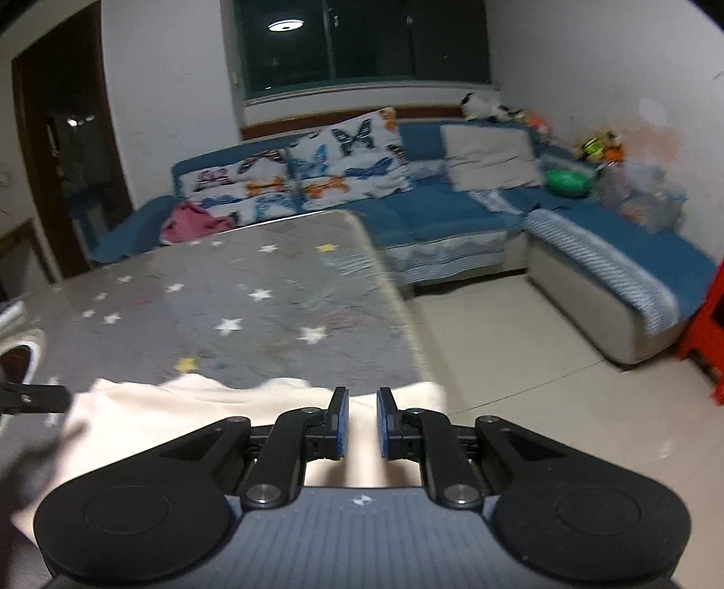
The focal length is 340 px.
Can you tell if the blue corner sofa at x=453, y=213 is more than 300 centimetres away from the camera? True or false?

false

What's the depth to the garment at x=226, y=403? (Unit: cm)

18.6 centimetres

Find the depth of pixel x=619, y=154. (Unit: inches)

50.2 inches

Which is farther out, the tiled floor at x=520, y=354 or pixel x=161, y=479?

the tiled floor at x=520, y=354

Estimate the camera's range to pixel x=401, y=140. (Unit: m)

1.664 metres

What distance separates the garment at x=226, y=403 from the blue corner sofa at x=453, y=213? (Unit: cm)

136.5 centimetres

